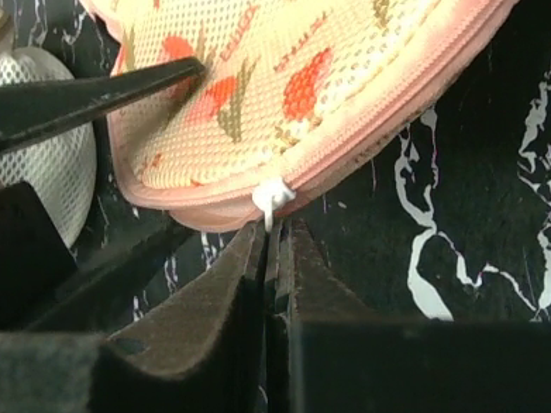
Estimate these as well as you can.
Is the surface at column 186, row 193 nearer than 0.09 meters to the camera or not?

nope

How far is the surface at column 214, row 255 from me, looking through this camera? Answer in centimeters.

33.4 centimeters

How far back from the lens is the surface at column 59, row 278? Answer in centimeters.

22.5 centimeters

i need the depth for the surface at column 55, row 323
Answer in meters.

0.176 meters

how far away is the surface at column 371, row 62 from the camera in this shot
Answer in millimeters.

134 millimeters

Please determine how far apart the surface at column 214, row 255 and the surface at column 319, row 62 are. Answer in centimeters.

20.1 centimeters

